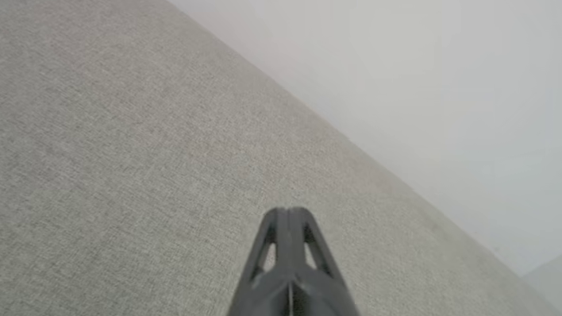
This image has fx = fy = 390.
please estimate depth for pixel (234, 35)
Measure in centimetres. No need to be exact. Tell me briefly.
Relative to the camera, pixel (234, 35) sits at a depth of 60 cm.

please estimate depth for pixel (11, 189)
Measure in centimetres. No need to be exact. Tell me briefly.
Relative to the camera, pixel (11, 189) sits at a depth of 18 cm.

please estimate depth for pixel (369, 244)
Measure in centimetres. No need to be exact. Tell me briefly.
Relative to the camera, pixel (369, 244) sits at a depth of 32 cm.

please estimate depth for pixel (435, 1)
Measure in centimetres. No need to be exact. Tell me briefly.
Relative to the camera, pixel (435, 1) sits at a depth of 54 cm.

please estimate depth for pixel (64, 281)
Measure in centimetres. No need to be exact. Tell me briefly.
Relative to the camera, pixel (64, 281) sits at a depth of 17 cm.

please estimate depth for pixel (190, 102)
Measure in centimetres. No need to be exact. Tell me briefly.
Relative to the camera, pixel (190, 102) sits at a depth of 31 cm.

